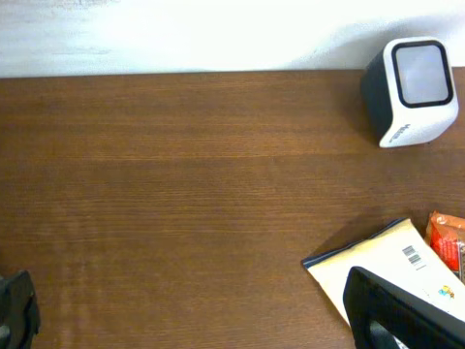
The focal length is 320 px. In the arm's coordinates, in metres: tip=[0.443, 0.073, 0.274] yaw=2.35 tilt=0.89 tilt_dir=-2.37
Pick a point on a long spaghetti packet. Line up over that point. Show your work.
Long spaghetti packet: at (463, 238)
Going straight down, the gripper lands at: (187, 312)
Error right in the picture ≈ 0.319 m
Error up in the picture ≈ 0.078 m
Picture right, in the arm's axes = (cos(yaw), sin(yaw)) = (cos(2.35), sin(2.35)) = (-0.703, 0.711)
Picture up, in the arm's axes = (-sin(yaw), cos(yaw)) = (-0.711, -0.703)
Move = error right · picture right + error up · picture up = 0.319 · (-0.703, 0.711) + 0.078 · (-0.711, -0.703) = (-0.280, 0.172) m
Goal = tip + move = (0.443, 0.073) + (-0.280, 0.172) = (0.163, 0.245) m
Distance to move = √((-0.280)² + 0.172²) = 0.329 m
Already lined up (within 0.02 m)? 0.329 ≥ 0.02, so no
